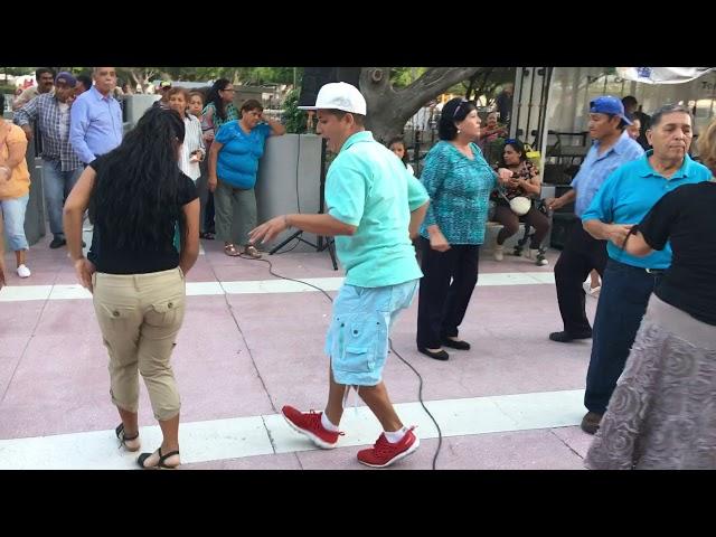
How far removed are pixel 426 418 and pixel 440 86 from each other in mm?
5587

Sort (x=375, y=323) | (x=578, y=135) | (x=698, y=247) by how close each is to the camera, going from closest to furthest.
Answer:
(x=698, y=247)
(x=375, y=323)
(x=578, y=135)

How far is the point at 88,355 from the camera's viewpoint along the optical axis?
14.6 ft

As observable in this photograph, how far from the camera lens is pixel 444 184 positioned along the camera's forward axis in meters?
4.47

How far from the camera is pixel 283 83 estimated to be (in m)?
33.0

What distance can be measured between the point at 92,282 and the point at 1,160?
3.26 m

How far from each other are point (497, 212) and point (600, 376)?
412 centimetres

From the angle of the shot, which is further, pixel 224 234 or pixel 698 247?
pixel 224 234

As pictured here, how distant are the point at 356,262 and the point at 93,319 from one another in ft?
9.86

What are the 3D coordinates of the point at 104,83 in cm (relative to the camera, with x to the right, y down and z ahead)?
(-235, -172, 617)

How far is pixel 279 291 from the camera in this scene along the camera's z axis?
20.0ft

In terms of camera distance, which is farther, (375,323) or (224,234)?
(224,234)

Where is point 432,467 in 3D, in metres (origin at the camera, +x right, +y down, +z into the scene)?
(0.36, 0.97, 3.26)

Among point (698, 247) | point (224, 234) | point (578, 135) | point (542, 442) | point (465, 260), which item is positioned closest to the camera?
point (698, 247)

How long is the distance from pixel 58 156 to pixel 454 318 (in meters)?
4.64

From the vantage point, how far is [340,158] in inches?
112

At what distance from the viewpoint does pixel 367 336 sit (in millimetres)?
2971

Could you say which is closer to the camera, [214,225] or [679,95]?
[214,225]

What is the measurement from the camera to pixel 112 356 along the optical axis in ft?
9.84

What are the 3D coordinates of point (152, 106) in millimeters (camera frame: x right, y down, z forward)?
(-906, -713, 2938)

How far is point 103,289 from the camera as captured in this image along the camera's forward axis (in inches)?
111

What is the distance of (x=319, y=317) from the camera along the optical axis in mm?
5434

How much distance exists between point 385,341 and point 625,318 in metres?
1.32
